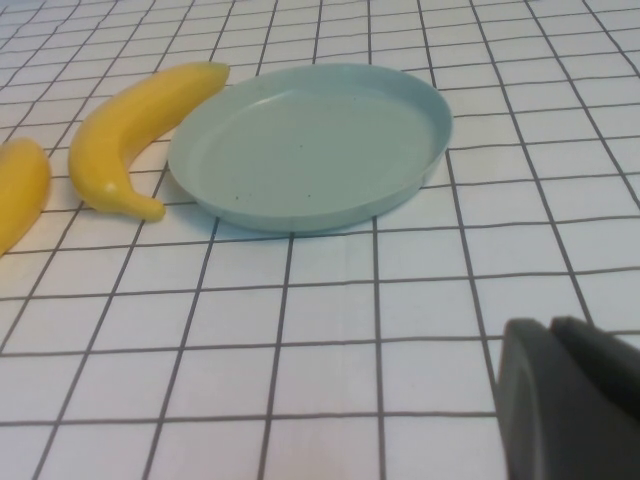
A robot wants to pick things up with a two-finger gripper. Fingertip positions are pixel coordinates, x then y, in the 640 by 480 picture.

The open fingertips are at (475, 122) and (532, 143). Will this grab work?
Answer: No

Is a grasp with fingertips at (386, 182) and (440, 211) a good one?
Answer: Yes

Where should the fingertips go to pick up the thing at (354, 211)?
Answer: [[395, 174], [458, 198]]

